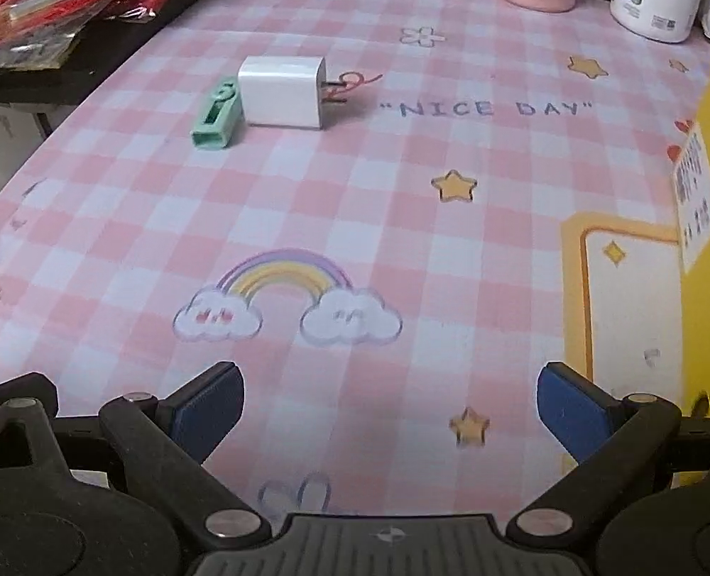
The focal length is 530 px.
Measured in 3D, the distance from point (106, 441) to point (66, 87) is 45 cm.
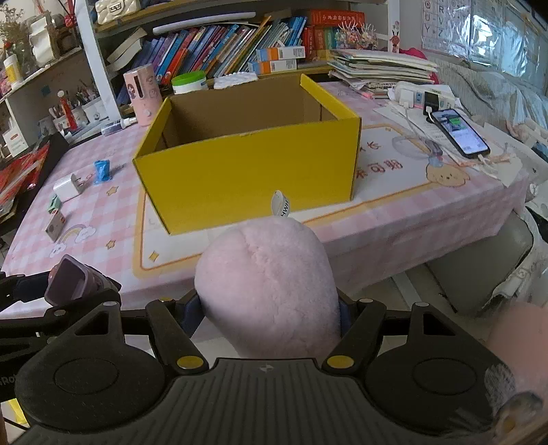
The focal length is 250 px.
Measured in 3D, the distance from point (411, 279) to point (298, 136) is 107 cm.
